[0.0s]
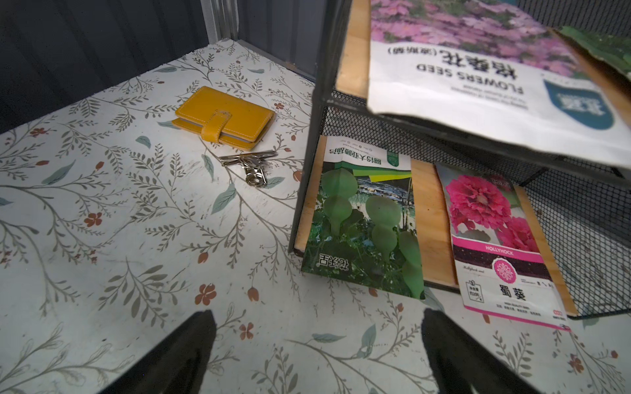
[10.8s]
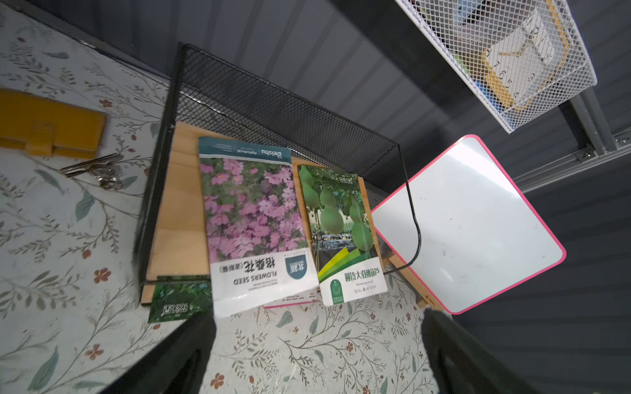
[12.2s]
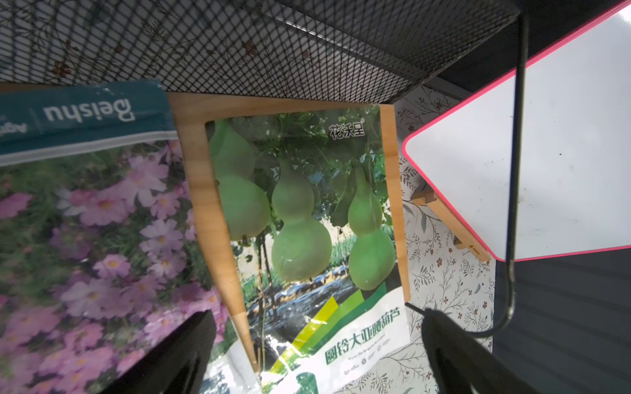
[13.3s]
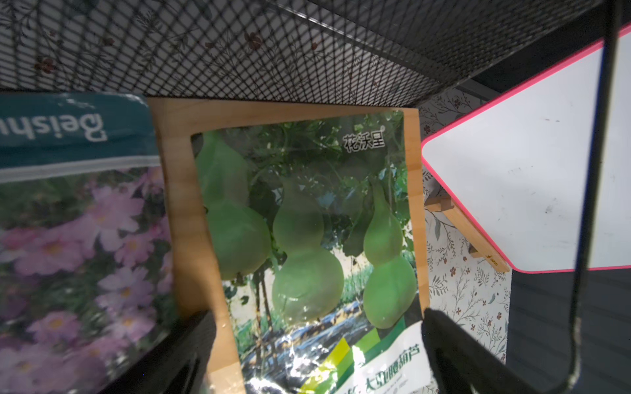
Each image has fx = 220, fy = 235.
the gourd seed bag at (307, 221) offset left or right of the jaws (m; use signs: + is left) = +0.004
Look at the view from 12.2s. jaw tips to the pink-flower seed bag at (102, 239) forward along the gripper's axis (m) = 0.012
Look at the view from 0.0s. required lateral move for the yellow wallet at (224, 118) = left
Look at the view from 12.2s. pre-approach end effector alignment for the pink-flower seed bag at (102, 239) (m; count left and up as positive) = +0.088, +0.032
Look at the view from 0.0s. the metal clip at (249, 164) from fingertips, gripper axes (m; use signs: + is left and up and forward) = +0.078, +0.001, +0.190
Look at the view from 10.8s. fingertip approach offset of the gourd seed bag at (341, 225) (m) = 0.200
